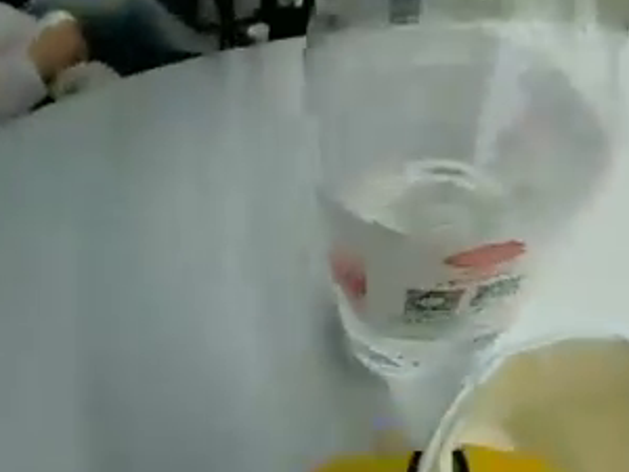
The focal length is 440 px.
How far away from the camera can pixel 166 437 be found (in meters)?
0.16

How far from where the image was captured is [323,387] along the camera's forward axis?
16.3 cm

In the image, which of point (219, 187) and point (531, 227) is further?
point (219, 187)

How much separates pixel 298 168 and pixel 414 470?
160 millimetres

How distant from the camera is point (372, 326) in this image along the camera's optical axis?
0.10m

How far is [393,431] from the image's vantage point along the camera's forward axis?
151 millimetres

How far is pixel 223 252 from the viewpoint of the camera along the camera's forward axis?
7.81 inches

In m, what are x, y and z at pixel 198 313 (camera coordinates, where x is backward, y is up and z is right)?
(-0.184, -0.032, -0.051)

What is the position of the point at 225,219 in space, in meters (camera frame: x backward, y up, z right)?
(-0.208, 0.008, -0.043)

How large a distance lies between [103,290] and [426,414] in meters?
0.15

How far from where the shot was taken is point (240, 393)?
16.5cm

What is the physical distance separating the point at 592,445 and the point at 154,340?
6.66 inches

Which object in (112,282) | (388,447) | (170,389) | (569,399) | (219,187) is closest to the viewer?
(569,399)

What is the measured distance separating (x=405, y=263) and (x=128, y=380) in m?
0.15

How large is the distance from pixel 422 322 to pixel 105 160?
21.9cm

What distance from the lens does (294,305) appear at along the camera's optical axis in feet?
0.60

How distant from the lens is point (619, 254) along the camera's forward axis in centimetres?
17.5

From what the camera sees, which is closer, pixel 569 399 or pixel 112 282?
pixel 569 399

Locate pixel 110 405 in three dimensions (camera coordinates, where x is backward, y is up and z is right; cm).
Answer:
(-16.6, -7.0, -9.1)

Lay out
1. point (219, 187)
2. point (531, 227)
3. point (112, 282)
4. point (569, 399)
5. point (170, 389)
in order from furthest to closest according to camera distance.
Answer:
point (219, 187) → point (112, 282) → point (170, 389) → point (569, 399) → point (531, 227)

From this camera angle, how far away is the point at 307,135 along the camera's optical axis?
231 millimetres

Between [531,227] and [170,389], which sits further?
[170,389]

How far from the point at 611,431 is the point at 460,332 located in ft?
0.18
